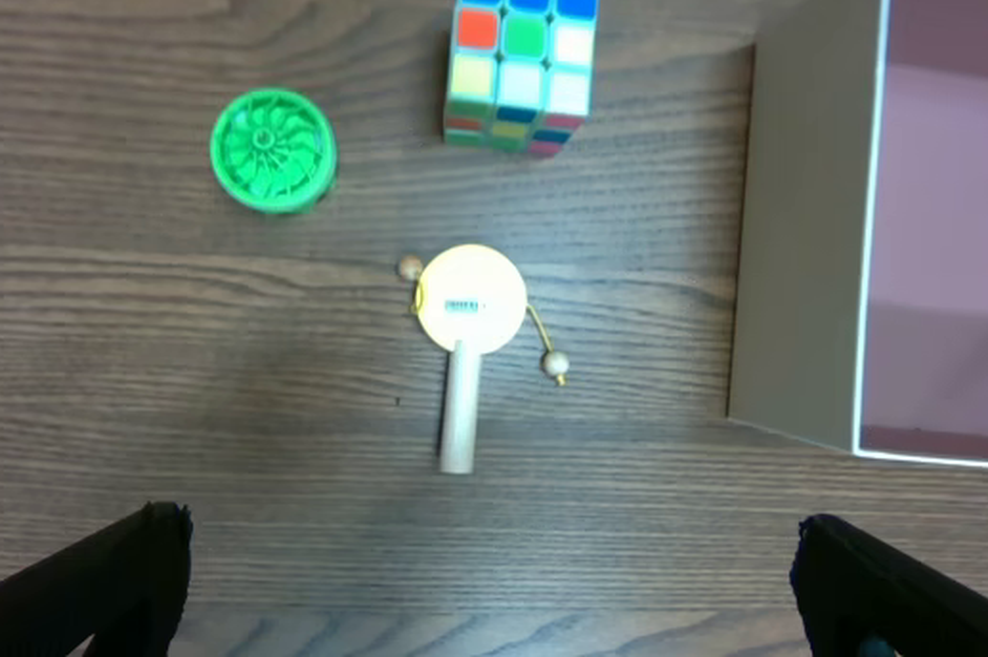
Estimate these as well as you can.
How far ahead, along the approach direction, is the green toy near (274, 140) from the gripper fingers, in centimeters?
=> 19.5
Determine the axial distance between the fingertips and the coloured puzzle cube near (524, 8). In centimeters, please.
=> 19.7
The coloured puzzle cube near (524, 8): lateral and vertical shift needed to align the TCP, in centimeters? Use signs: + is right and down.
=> (+1.2, -7.3)
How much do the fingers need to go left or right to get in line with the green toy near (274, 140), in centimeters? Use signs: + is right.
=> -9.3
